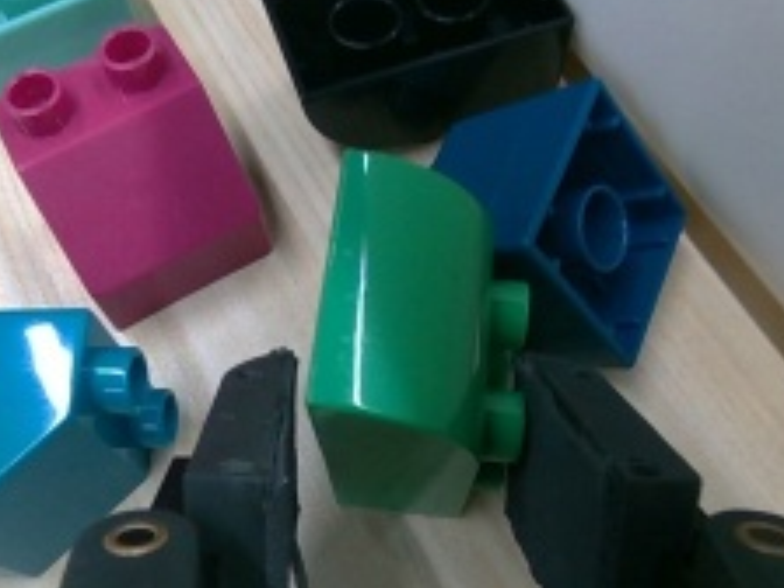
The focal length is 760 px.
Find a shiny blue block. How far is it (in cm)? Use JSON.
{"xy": [15, 418], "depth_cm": 9.6}
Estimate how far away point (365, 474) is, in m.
0.09
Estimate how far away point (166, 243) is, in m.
0.12
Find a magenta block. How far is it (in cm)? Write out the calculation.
Position in the image: (110, 127)
Edge pixels: (78, 65), (192, 293)
Span in the image = sqrt((192 - 78)^2 + (293 - 65)^2) = 255 px
Physical span ≈ 4.1 cm
Depth = focal length * physical span / span in the image = 760 * 4.1 / 255 = 12.2 cm
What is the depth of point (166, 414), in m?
0.12
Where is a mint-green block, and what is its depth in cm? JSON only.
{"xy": [33, 1], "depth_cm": 14.2}
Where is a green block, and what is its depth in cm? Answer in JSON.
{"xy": [418, 334], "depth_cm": 7.9}
